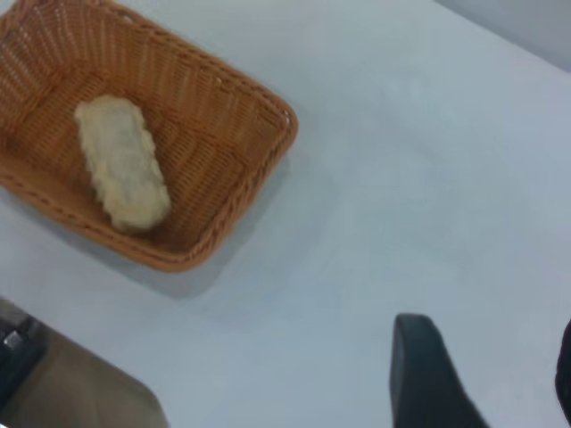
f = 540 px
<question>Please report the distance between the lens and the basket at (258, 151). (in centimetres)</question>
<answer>53.1 centimetres.</answer>
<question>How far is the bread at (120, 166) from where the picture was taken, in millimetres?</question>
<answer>497 millimetres.</answer>
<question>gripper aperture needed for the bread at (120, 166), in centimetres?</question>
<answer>6.0 centimetres.</answer>
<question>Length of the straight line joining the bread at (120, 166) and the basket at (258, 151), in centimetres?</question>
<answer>13.0 centimetres.</answer>
